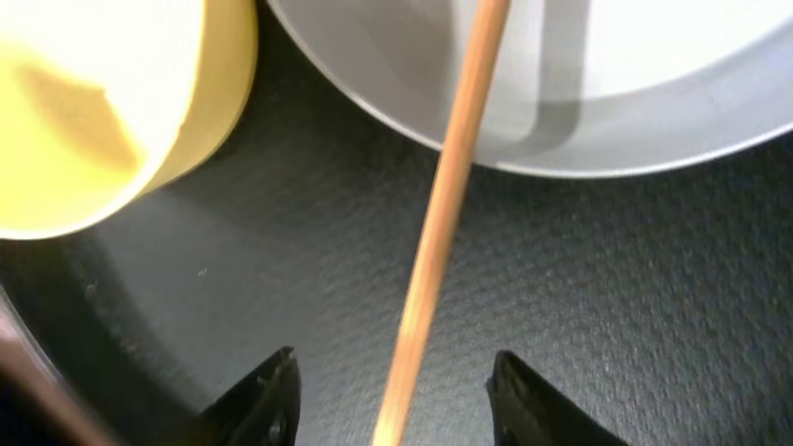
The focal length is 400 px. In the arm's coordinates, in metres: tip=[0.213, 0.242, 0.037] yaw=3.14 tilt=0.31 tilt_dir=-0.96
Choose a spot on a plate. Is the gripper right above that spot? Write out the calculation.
Plate: at (642, 86)
Where the gripper would land: (417, 299)
Gap right in the image ~ 0.062 m
Gap up in the image ~ 0.069 m
Image right, in the arm's axes = (cos(yaw), sin(yaw)) = (cos(3.14), sin(3.14)) = (-1.000, 0.002)
Image up, in the arm's axes = (-sin(yaw), cos(yaw)) = (-0.002, -1.000)
Move = gap right * image right + gap up * image up = 0.062 * (-1.000, 0.002) + 0.069 * (-0.002, -1.000) = (-0.062, -0.069) m
Goal = tip + move = (0.213, 0.242) + (-0.062, -0.069) = (0.151, 0.173) m
Length of the move = sqrt((-0.062)**2 + (-0.069)**2) = 0.093 m
Lined up (within 0.02 m)? 0.093 >= 0.02, so no
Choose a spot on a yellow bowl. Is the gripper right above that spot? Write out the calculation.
Yellow bowl: at (128, 72)
Where the gripper would land: (417, 299)
Gap right in the image ~ -0.103 m
Gap up in the image ~ 0.078 m
Image right, in the arm's axes = (cos(yaw), sin(yaw)) = (cos(3.14), sin(3.14)) = (-1.000, 0.002)
Image up, in the arm's axes = (-sin(yaw), cos(yaw)) = (-0.002, -1.000)
Move = gap right * image right + gap up * image up = -0.103 * (-1.000, 0.002) + 0.078 * (-0.002, -1.000) = (0.103, -0.078) m
Goal = tip + move = (0.213, 0.242) + (0.103, -0.078) = (0.316, 0.164) m
Length of the move = sqrt(0.103**2 + (-0.078)**2) = 0.129 m
Lined up (within 0.02 m)? 0.129 >= 0.02, so no
